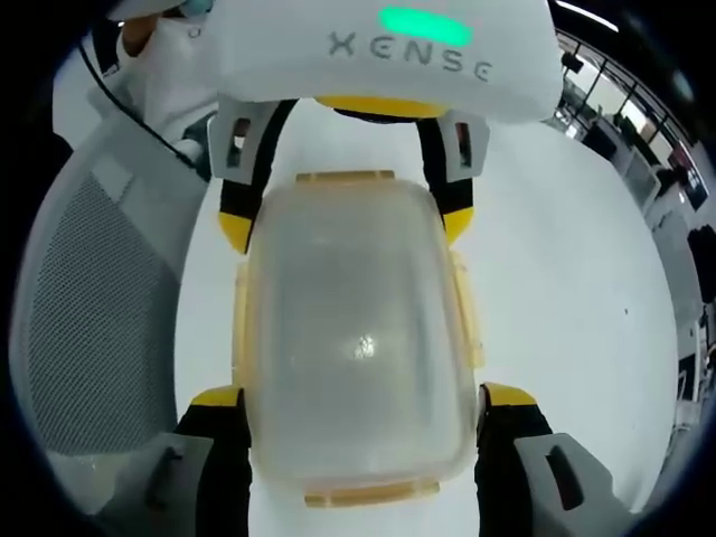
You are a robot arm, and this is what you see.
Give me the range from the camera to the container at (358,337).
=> 0.115 m
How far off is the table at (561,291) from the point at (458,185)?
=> 0.204 m
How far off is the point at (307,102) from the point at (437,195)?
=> 0.330 m
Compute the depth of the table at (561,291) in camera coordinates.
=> 0.200 m
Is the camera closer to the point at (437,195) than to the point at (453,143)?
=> No
